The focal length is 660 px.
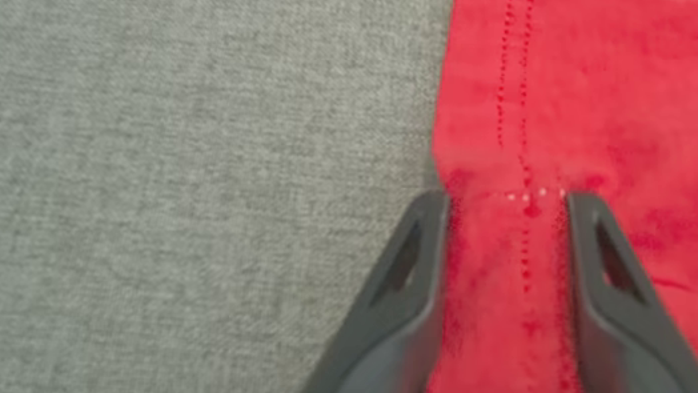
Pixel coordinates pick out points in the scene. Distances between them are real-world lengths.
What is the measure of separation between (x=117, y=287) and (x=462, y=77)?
7.2cm

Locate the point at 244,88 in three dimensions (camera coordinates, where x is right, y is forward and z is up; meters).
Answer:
(-0.019, 0.129, 0.021)

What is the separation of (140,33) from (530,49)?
7.8cm

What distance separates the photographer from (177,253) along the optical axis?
115 mm

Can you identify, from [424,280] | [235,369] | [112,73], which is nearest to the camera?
[424,280]

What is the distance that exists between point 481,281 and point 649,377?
3.8 centimetres

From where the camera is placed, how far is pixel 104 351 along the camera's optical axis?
10.9cm

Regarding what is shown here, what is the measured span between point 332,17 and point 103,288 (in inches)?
2.65

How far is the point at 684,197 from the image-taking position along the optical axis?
0.376 ft

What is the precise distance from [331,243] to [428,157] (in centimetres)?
2.4

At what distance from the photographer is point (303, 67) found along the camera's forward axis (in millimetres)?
132

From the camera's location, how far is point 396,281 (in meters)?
0.088

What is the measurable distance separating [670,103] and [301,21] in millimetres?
78

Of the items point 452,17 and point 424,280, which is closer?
point 424,280

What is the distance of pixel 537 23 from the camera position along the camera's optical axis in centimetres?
13.7

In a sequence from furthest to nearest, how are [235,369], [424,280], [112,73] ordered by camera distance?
[112,73]
[235,369]
[424,280]

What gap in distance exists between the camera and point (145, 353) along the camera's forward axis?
10.8cm

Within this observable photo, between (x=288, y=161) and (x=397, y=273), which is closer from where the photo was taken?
(x=397, y=273)

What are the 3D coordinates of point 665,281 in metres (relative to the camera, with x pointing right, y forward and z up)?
(0.057, 0.110, -0.016)

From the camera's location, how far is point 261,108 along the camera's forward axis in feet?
0.418

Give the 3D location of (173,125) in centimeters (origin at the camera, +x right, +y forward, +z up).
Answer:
(-3.1, 12.6, 1.3)

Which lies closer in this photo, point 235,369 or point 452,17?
point 235,369

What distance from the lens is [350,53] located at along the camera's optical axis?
13.4 cm
